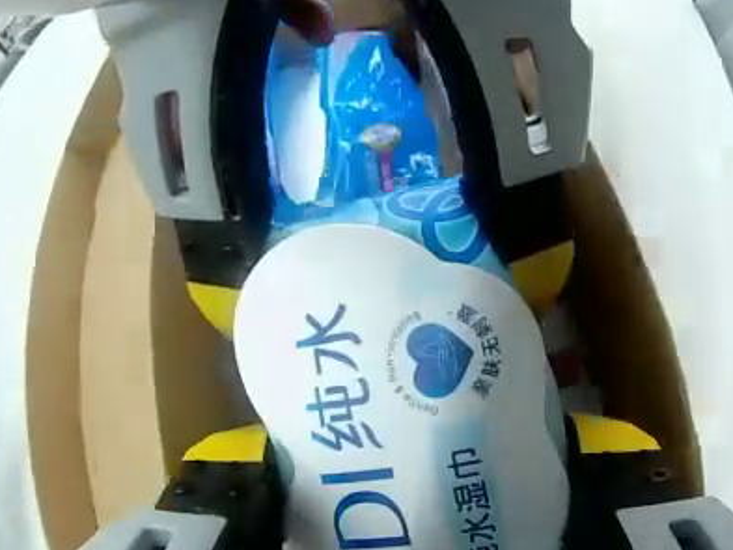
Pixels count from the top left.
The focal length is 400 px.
the wet wipes pack at <403, 444> z-depth: 81 millimetres
the spot at <235, 487> depth value: 74 millimetres
the wet wipes pack at <403, 444> / the spot at <362, 276> distance: 40 millimetres
camera range to the spot at <711, 146>: 188 millimetres
the spot at <677, 204>-the spot at <526, 140> closer to camera: the spot at <526, 140>
camera range to the spot at <362, 276>: 94 millimetres
camera range to the spot at <310, 461>: 85 millimetres
